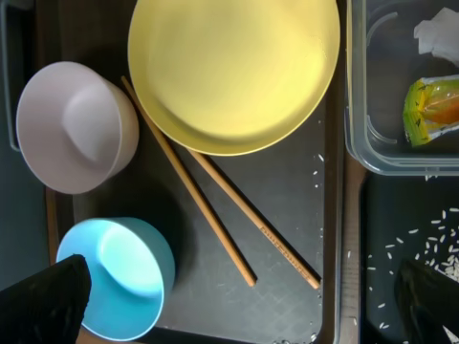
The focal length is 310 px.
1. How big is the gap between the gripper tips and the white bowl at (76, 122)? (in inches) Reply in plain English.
Close to 12.0 inches.
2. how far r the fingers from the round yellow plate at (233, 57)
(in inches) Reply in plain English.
8.9 inches away.
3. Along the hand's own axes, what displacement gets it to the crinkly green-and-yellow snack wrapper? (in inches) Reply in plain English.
Move 5.9 inches right, 1.0 inches up and 5.9 inches forward.
